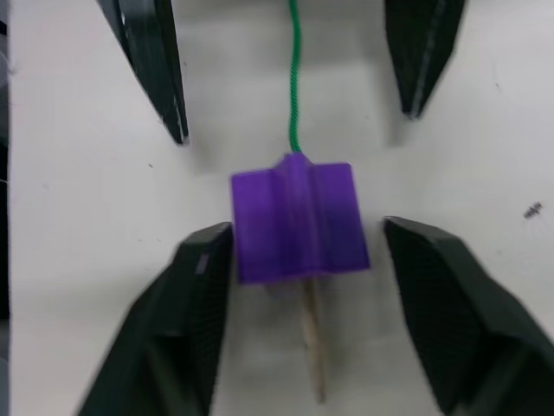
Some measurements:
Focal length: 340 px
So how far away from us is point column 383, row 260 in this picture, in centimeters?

Measured from the camera, point column 383, row 260 is 10 centimeters away.

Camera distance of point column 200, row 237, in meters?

In camera coordinates, point column 200, row 237 has a depth of 0.09 meters.

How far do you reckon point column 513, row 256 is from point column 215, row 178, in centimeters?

The straight-line distance between point column 513, row 256 and point column 215, row 178 is 10 centimeters.

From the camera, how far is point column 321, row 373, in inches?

From where the picture was taken, point column 321, row 373 is about 4 inches away.

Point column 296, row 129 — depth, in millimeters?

Measured from the camera, point column 296, row 129 is 116 millimeters away.

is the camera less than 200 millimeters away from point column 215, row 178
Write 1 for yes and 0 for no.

1

